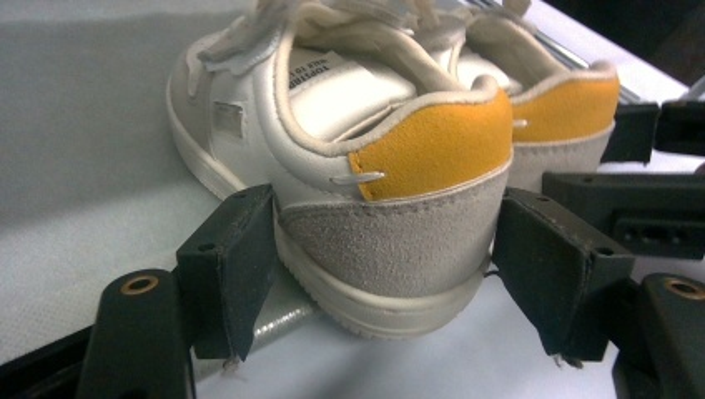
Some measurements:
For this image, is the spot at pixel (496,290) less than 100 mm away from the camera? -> No
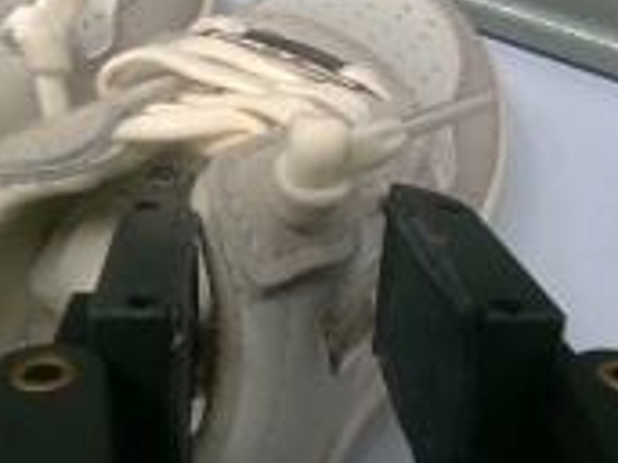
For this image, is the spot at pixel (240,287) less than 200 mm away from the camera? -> Yes
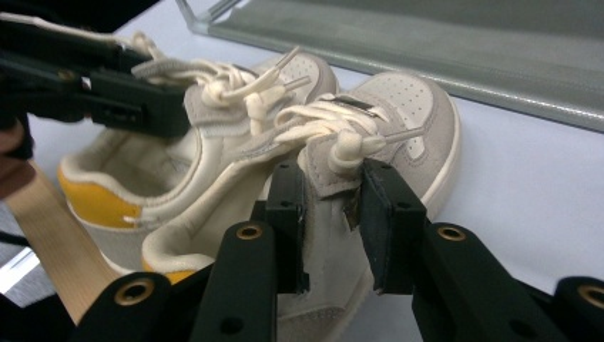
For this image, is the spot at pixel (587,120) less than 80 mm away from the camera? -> No
